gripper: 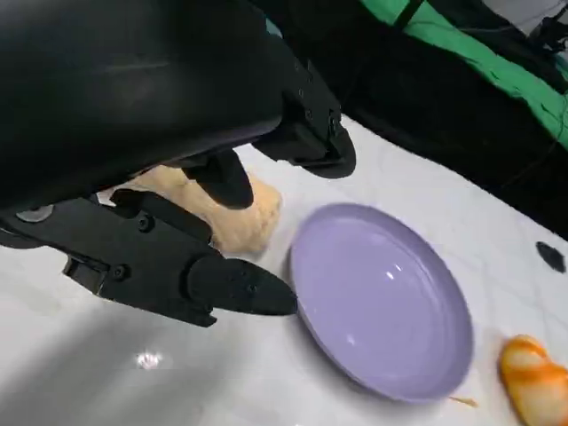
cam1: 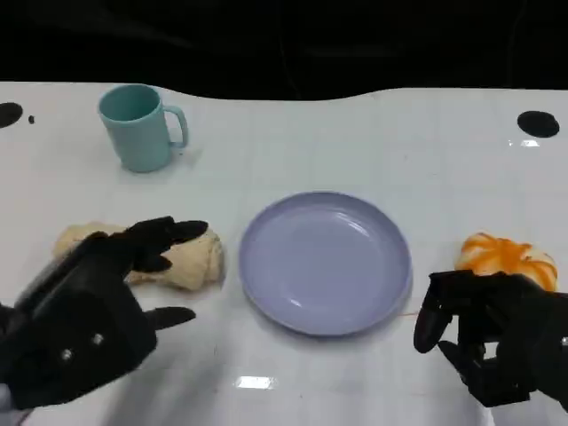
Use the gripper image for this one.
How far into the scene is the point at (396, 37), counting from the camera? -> Roughly 0.716 m from the viewpoint.
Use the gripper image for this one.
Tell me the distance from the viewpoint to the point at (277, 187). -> The depth is 0.379 m.
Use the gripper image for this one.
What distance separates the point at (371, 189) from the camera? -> About 0.449 m from the camera.
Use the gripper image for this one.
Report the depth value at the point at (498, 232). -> It's 0.514 m away.
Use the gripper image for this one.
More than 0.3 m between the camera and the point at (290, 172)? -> yes
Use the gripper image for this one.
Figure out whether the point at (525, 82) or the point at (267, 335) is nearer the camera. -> Looks like the point at (267, 335).
